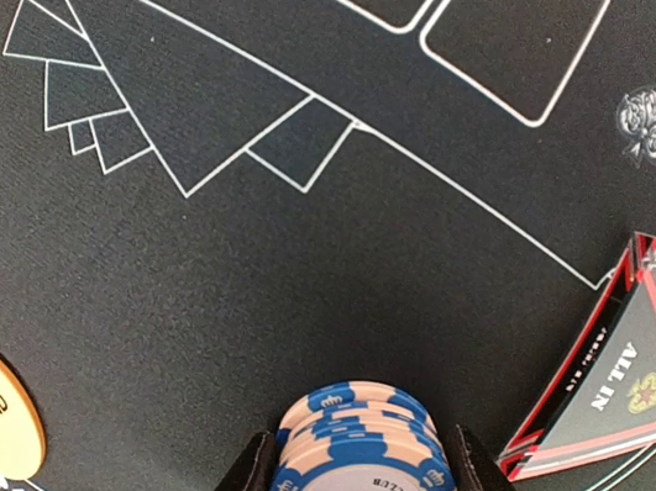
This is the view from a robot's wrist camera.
(1) If I want to set a napkin beside the red-edged black triangle on the side away from the chip @ (382, 484), which side of the red-edged black triangle is that in the image, left or right?
Solution: right
(2) When laying out callouts, which side of the red-edged black triangle, right or left, is nearer the gripper?
Solution: left
